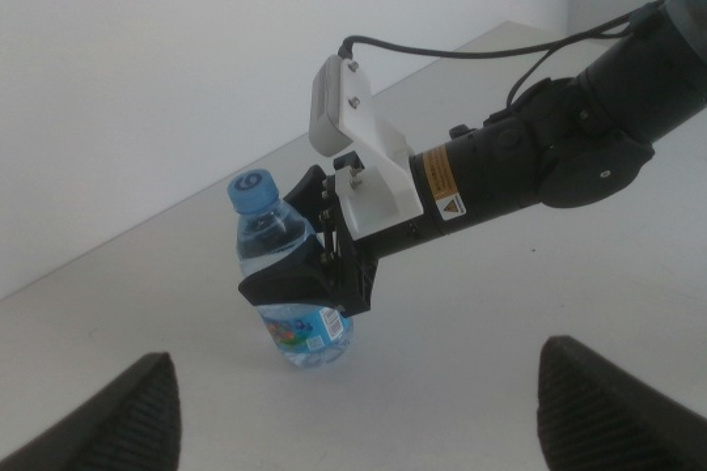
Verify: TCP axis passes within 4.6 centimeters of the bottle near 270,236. no
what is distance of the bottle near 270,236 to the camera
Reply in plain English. The estimated depth of the bottle near 270,236 from the camera is 39.6 centimeters.
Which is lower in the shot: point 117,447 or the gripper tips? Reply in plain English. In the shot, point 117,447 appears lower than the gripper tips.
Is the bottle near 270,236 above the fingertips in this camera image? Yes.
